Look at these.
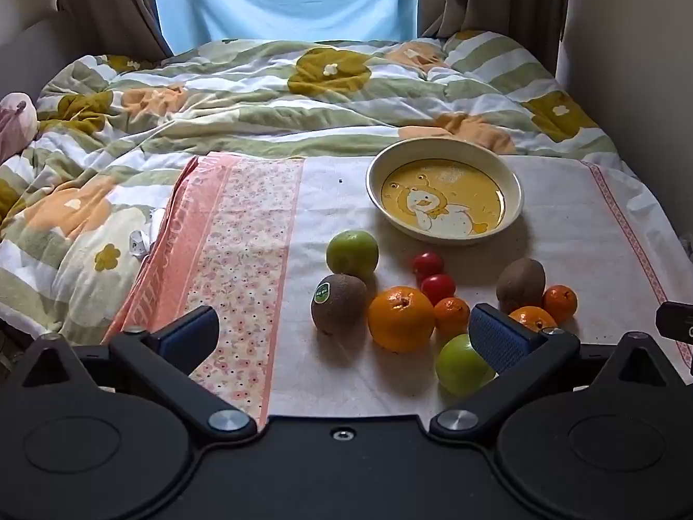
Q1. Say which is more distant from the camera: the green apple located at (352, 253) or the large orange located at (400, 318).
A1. The green apple is the farther one.

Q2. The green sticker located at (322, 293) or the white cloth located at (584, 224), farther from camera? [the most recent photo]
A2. The white cloth is the farther one.

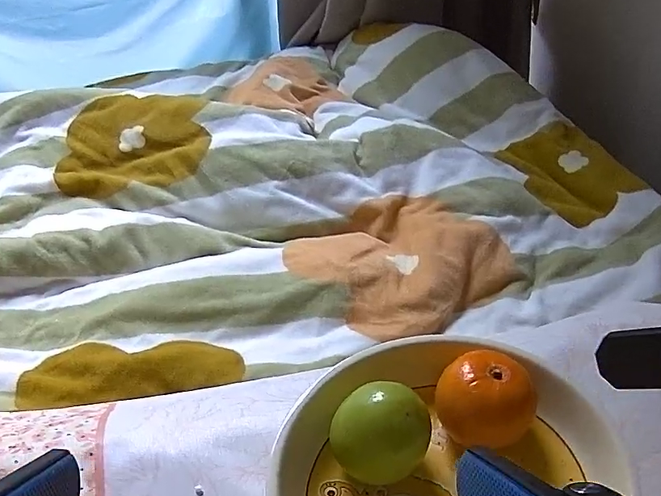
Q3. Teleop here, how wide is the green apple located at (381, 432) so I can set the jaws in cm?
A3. 5.3 cm wide.

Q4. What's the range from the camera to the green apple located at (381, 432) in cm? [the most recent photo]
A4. Depth: 29.7 cm.

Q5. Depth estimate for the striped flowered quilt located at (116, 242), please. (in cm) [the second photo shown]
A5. Looks like 77.7 cm.

